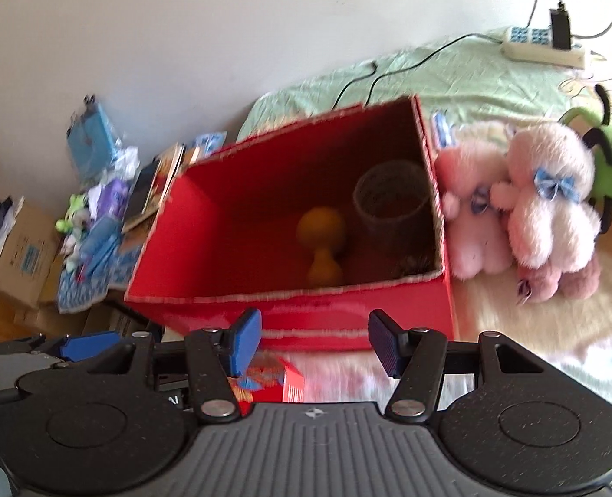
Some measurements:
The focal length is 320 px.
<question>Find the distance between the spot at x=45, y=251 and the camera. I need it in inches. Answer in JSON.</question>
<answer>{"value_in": 38.3}</answer>
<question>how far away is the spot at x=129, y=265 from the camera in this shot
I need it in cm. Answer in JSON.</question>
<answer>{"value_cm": 59.9}</answer>
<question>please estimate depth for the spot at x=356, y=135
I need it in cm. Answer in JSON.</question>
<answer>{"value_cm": 31.2}</answer>
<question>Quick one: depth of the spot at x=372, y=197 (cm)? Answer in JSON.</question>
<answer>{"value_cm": 35.1}</answer>
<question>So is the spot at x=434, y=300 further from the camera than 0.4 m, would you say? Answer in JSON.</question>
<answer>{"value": false}</answer>
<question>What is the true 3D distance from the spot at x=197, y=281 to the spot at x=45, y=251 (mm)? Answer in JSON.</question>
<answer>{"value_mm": 1066}</answer>
